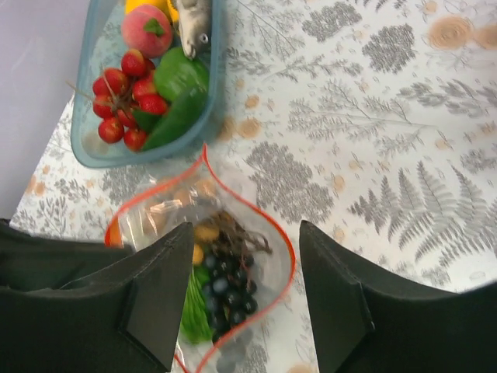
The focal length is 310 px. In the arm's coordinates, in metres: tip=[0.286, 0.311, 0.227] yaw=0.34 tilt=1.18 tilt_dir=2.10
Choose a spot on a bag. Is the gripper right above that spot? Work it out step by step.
Bag: pixel (244, 256)
Where the gripper would land: (330, 254)
Gap right in the image ≈ -0.083 m
Gap up in the image ≈ -0.003 m
Image right, in the arm's axes = (cos(yaw), sin(yaw)) = (cos(0.34), sin(0.34)) = (0.943, 0.333)
Image up, in the arm's axes = (-sin(yaw), cos(yaw)) = (-0.333, 0.943)
Move = gap right × image right + gap up × image up = -0.083 × (0.943, 0.333) + (-0.003) × (-0.333, 0.943) = (-0.077, -0.030) m
Target = tip + move = (0.286, 0.311) + (-0.077, -0.030) = (0.209, 0.281) m
Length of the move = √((-0.077)² + (-0.030)²) = 0.083 m
Lined up (within 0.02 m)? 0.083 ≥ 0.02, so no
